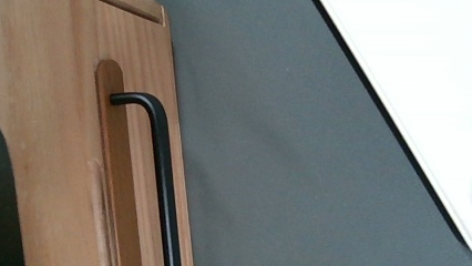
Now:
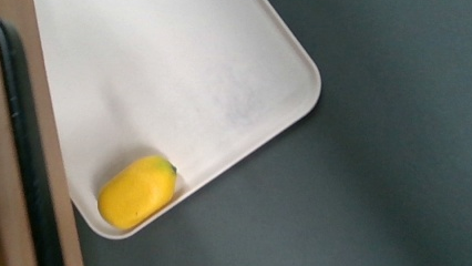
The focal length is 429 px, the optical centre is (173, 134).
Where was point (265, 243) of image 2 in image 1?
out of view
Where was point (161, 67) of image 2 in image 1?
out of view
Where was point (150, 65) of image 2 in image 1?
out of view
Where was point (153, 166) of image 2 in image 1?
out of view
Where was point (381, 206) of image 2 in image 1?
out of view
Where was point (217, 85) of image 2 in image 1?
out of view
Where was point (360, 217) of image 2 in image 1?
out of view
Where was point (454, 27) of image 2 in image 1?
out of view
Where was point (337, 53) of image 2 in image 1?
out of view
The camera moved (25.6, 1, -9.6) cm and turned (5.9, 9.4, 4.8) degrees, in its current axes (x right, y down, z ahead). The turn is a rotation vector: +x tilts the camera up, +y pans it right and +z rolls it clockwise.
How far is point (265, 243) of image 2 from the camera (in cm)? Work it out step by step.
Match in image 1: out of view, so can't triangulate
Depth by eye: about 41.0 cm
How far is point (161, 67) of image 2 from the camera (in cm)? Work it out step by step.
Match in image 1: out of view, so can't triangulate
Depth by eye: about 42.2 cm
